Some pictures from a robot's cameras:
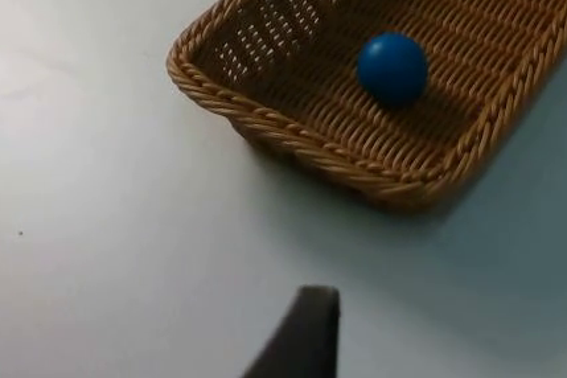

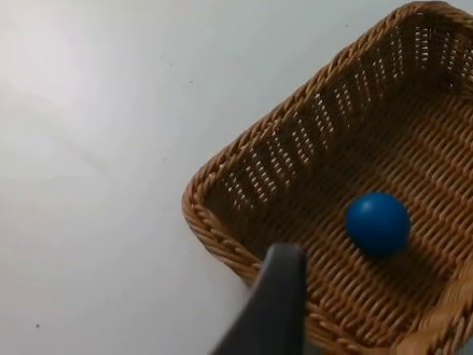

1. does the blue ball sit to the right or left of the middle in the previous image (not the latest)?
right
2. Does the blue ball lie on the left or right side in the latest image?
right
